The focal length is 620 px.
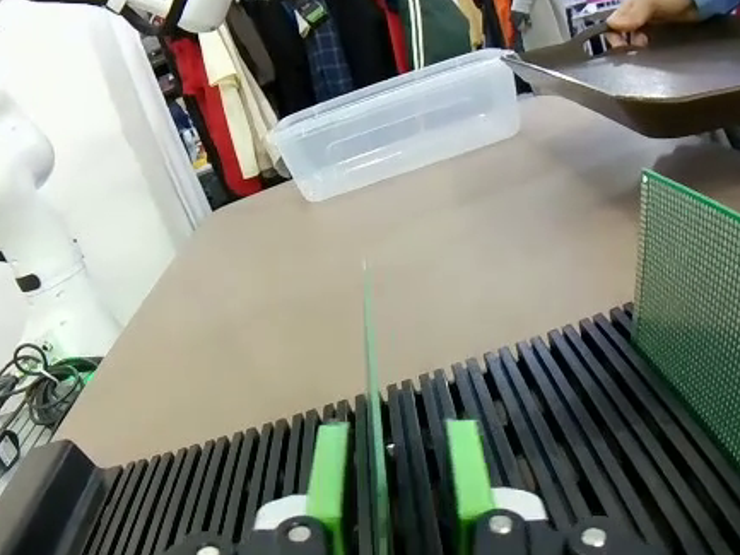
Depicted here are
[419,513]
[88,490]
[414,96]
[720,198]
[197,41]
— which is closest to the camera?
[419,513]

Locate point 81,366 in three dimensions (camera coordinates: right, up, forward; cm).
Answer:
(-42.3, -12.8, 82.7)

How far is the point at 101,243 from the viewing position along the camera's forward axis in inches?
76.47

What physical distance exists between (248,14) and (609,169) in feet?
5.349

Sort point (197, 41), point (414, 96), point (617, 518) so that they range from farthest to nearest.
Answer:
point (197, 41) > point (414, 96) > point (617, 518)

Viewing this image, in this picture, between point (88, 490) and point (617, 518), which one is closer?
point (617, 518)

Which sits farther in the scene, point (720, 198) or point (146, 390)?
point (146, 390)

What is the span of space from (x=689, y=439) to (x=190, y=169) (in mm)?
2367

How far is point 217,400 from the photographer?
1.219 ft

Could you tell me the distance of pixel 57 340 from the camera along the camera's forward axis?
33.29 inches

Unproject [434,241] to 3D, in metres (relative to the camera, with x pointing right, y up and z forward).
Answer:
(0.053, 0.029, 0.500)

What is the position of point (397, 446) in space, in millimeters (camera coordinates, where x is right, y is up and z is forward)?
(11, -68, 240)

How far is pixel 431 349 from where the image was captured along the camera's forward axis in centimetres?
34.0

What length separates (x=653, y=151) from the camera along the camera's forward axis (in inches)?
20.89

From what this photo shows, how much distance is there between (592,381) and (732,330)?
7.2cm

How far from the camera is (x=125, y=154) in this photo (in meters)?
1.870

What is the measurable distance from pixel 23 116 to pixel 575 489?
947mm

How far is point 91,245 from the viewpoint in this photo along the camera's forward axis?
1.939 m

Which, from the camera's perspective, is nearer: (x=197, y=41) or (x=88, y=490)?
(x=88, y=490)

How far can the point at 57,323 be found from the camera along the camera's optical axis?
2.777 ft

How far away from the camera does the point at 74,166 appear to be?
1.853 meters

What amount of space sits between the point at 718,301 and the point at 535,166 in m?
0.448

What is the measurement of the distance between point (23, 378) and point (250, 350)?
0.586m
